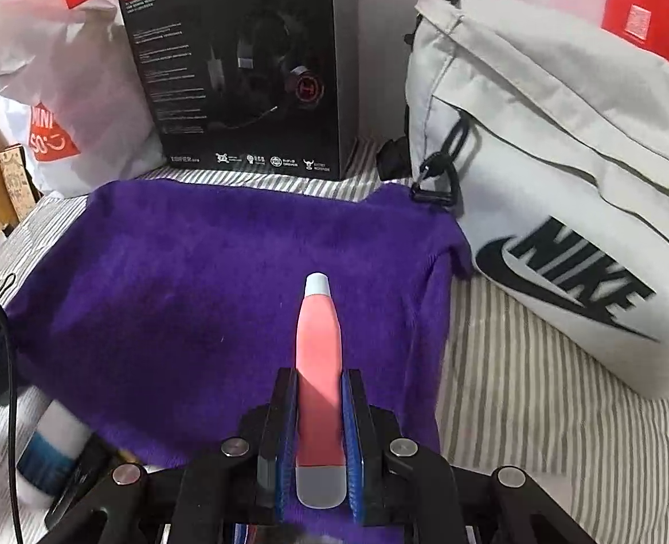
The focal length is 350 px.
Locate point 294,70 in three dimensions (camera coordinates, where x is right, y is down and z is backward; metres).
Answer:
(-0.032, -0.170, -0.262)

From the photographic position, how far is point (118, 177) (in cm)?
35.4

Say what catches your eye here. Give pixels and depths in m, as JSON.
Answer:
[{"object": "grey Nike bag", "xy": [570, 198], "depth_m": 0.165}]

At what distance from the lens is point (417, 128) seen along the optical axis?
227 millimetres

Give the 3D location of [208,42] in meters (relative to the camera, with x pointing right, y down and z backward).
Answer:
(-0.108, -0.206, -0.249)

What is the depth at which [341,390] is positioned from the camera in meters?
0.113

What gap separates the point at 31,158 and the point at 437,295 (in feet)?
1.617

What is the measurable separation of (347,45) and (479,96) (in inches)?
6.02

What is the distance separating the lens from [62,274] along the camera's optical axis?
10.01 inches

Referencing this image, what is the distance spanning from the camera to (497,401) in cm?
19.6

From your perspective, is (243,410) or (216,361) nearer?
(243,410)

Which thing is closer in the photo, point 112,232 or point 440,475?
point 440,475

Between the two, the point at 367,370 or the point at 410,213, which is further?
the point at 410,213

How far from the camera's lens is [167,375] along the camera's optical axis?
0.679 ft

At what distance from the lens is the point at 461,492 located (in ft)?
0.208

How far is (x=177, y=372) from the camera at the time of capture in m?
0.209

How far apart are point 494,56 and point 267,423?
0.687ft

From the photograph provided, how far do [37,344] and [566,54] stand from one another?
438 mm
